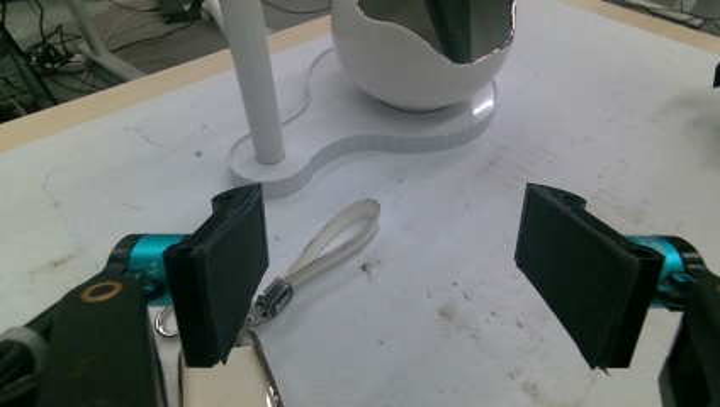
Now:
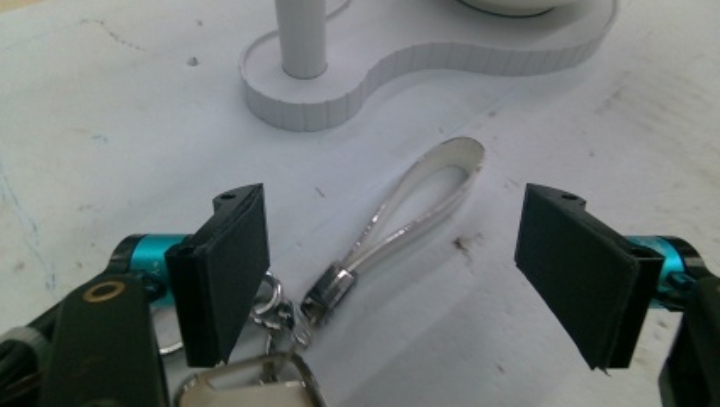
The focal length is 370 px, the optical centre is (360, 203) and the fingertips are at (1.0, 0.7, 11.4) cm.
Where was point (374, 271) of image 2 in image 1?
[307, 285]
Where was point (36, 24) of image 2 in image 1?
[96, 133]
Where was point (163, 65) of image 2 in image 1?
[178, 157]
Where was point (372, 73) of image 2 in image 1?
[315, 158]
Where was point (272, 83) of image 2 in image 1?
[248, 168]
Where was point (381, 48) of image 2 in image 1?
[323, 140]
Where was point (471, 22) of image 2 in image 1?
[387, 118]
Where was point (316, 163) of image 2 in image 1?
[276, 219]
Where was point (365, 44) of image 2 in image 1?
[313, 138]
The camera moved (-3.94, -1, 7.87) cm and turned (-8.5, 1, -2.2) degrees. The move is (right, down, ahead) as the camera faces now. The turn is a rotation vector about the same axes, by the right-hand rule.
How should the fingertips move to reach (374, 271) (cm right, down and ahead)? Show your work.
Match in image 1: (307, 285)
Lens distortion: small
With the camera's turn undone = (307, 285) rotated by (8.5, -1, 2.2) degrees = (300, 227)
Disparity in x = 300 - 374 = -74 px
Pixels from centre = 300 - 360 = -60 px
Depth = (focal length × move right - pixels from centre × move ahead) / disparity = (370 × (-3.94) - (-60) × 7.87) / (-74) = (-1457.8 - (-472.2)) / (-74) = -985.6 / (-74) = 13.3 cm
Right of the camera = (x - centre x) × depth / focal length = (374 - 360) × 13.3 / 370 = 0.5 cm
Down from the camera = (y - centre y) × depth / focal length = (271 - 203) × 13.3 / 370 = 2.4 cm
Offset = (right, down, depth) - fingertips = (0.5, 2.4, 13.3) - (1.0, 0.7, 11.4) = (-0.5, 1.7, 1.9) cm
Between the fingers? no
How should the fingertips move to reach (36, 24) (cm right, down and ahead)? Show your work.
Match in image 1: (96, 133)
Lens distortion: too large to triangulate
Depth ≈ 19.0 cm
Right of the camera ≈ -16.8 cm
Down from the camera ≈ -9.3 cm
Offset = (right, down, depth) - fingertips = (-16.8, -9.3, 19.0) - (1.0, 0.7, 11.4) = (-17.8, -10.0, 7.6) cm
Between the fingers? no
